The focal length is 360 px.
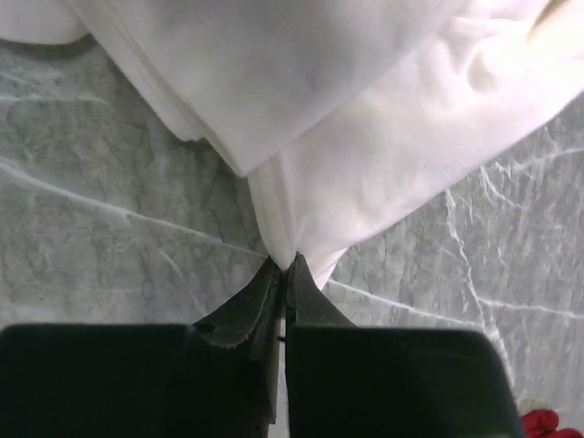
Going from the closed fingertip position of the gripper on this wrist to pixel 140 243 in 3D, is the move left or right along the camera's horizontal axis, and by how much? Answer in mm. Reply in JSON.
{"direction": "left", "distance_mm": 63}

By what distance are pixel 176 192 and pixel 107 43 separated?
0.221ft

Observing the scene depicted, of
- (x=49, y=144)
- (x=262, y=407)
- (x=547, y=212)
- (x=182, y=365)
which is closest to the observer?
(x=182, y=365)

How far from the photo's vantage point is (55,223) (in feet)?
0.453

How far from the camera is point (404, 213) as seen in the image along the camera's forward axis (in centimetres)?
15.1

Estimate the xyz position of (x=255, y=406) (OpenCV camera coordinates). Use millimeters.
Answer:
(-8, 35, 67)

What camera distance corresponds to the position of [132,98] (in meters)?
0.139

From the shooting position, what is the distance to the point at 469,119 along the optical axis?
0.147 meters

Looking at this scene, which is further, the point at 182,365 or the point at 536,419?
the point at 536,419

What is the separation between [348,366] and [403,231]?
0.200 m

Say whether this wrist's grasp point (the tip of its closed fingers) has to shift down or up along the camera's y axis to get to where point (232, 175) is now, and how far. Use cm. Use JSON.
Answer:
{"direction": "up", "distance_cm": 3.8}

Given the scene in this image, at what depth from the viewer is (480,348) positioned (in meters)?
0.033

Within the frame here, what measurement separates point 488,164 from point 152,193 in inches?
8.38

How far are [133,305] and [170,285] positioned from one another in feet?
0.057

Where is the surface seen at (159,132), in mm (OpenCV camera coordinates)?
(-57, -35, 146)

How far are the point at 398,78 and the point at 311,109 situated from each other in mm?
46

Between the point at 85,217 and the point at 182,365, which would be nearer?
the point at 182,365

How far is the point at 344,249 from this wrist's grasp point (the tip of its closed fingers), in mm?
26

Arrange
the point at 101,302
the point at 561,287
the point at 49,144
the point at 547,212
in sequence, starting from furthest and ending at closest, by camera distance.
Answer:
1. the point at 561,287
2. the point at 547,212
3. the point at 101,302
4. the point at 49,144

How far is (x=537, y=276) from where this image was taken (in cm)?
30.7

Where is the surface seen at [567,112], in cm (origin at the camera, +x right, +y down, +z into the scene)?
(20.2, -7.9, 26.8)

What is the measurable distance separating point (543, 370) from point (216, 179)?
0.383 metres

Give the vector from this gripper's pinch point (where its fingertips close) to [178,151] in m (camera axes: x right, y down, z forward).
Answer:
(-0.046, -0.046, 0.002)

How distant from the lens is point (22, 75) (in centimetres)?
12.2

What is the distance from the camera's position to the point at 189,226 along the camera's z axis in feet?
0.531

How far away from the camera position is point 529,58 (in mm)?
157

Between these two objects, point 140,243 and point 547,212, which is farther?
point 547,212
